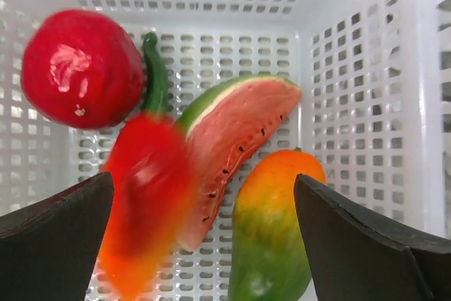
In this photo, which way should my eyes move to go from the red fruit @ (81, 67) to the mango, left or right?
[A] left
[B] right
[B]
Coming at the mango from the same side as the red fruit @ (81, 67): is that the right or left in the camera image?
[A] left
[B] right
[A]
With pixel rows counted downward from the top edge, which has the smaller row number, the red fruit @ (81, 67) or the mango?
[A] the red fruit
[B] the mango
[A]
